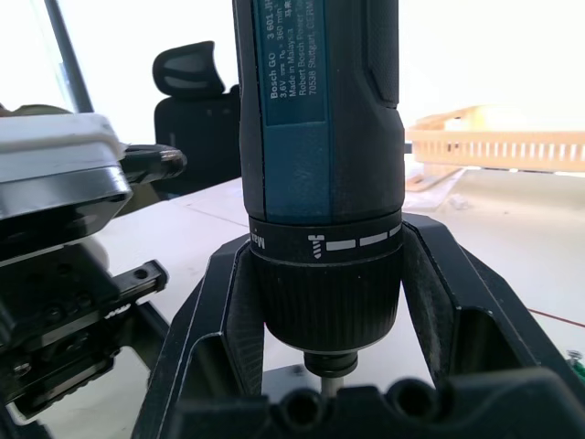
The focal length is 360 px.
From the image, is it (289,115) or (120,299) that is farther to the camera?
(120,299)

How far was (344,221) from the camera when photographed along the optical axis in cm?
7.1

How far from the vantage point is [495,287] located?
6.3cm

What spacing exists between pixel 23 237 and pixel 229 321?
7.6 centimetres

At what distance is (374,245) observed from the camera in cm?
7.5

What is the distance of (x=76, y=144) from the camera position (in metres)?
0.10

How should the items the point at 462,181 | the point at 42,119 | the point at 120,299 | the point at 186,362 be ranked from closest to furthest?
the point at 186,362, the point at 42,119, the point at 120,299, the point at 462,181

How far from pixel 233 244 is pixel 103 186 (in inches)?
1.77

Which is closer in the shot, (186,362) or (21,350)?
(186,362)

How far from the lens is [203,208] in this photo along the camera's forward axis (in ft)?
1.95

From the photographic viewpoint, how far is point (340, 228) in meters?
0.07

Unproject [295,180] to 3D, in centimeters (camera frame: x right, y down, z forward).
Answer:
(0.1, -0.7, 7.1)

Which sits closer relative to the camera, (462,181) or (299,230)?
(299,230)

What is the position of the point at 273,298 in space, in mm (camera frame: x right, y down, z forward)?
(-4, 18, 82)

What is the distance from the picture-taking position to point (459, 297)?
6.1 centimetres

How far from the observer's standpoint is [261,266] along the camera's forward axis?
0.265 ft

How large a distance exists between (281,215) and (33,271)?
0.10m

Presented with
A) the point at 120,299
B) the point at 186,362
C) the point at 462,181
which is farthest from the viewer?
the point at 462,181

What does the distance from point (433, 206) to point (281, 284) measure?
0.43 m

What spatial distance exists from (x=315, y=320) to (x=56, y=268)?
0.324ft

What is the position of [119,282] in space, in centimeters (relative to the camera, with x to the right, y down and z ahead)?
(-7.0, 2.6, 14.3)

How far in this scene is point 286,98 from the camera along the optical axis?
0.07m
